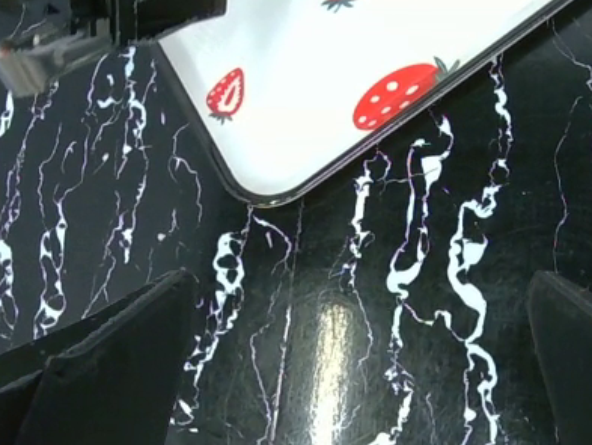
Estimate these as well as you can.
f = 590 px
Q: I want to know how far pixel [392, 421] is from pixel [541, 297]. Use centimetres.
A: 25.3
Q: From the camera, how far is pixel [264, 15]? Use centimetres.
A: 45.5
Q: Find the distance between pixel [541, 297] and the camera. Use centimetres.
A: 13.5
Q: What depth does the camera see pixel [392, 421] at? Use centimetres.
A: 36.4
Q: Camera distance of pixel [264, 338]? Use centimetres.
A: 41.1
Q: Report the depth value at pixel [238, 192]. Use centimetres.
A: 42.1
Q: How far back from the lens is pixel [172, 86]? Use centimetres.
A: 46.4
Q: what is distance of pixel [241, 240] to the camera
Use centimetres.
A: 43.1
